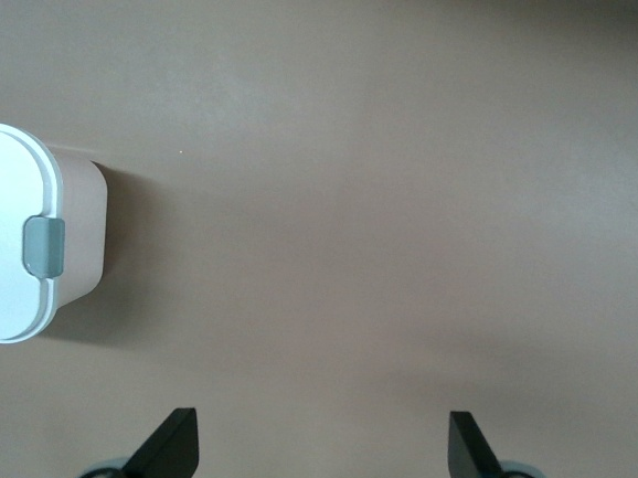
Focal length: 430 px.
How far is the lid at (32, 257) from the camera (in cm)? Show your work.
True span ≈ 22.3 cm
Opposite edges: (32, 136), (32, 336)
Apparent span = 336 − 136 = 200 px
Distance from the camera = focal length × true span ÷ apparent span = 430 × 22.3 ÷ 200 = 47.9 cm
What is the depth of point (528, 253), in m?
0.596
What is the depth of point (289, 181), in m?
0.586
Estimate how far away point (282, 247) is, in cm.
60.1
